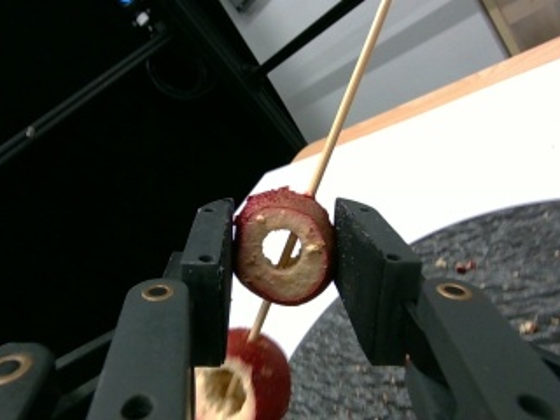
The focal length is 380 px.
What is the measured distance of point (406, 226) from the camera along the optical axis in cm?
27.5

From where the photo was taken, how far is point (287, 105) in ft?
5.707

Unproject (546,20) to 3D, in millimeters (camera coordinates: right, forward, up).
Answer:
(974, 1452, 696)

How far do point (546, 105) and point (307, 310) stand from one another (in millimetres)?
220

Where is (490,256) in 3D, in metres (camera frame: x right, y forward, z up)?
(0.099, 0.186, -0.022)

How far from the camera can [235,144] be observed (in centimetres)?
150.2

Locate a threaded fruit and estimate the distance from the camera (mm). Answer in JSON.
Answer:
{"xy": [252, 382], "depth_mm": 100}

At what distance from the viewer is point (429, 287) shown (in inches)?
2.85

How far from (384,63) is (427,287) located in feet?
5.019

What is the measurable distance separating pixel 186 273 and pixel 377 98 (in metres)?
1.587

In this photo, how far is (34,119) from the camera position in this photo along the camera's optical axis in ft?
3.529

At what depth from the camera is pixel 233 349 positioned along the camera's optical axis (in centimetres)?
10.6

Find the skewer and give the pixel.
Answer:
(349, 97)

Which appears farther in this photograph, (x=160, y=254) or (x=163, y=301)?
(x=160, y=254)

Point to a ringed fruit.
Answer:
(284,244)

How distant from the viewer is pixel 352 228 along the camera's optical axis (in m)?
0.094

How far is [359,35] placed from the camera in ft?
4.684

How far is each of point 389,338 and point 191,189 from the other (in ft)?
4.420

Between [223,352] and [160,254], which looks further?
[160,254]
